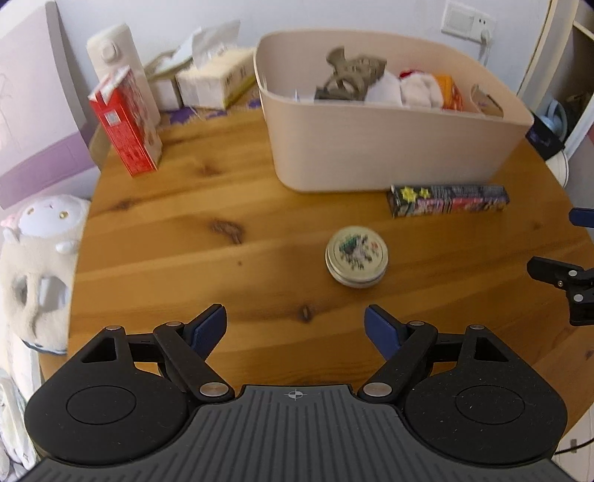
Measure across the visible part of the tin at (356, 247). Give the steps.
Real size ~ 5.7 cm
Endpoints: (356, 225), (356, 288)
Apparent size = 288 - 225 = 63 px
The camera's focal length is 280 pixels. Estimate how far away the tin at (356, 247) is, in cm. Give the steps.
Depth = focal length * real size / apparent size = 280 * 5.7 / 63 = 25.3 cm
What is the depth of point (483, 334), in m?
0.079
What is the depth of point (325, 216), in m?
0.269
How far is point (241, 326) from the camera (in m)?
0.208
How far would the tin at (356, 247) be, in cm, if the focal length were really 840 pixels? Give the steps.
Depth = focal length * real size / apparent size = 840 * 5.7 / 63 = 76.0 cm
